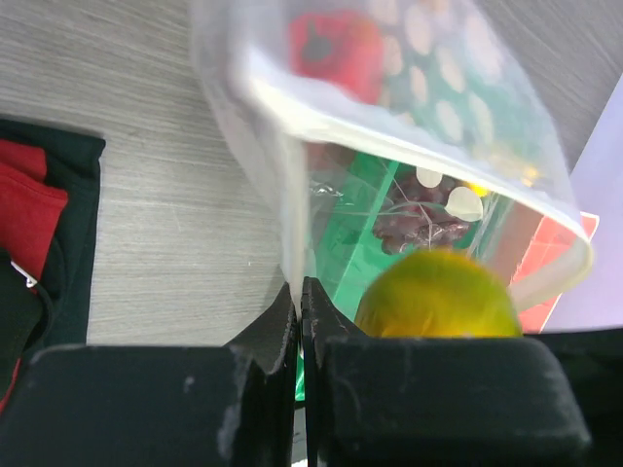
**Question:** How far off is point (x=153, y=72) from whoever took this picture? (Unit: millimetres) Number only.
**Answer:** 255

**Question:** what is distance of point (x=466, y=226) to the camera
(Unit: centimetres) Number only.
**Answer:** 49.2

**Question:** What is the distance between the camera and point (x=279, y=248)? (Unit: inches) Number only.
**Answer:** 14.9

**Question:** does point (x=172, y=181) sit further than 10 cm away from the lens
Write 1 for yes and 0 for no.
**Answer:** 1

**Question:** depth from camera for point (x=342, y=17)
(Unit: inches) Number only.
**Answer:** 12.4

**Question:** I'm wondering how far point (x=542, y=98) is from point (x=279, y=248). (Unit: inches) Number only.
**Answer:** 17.8

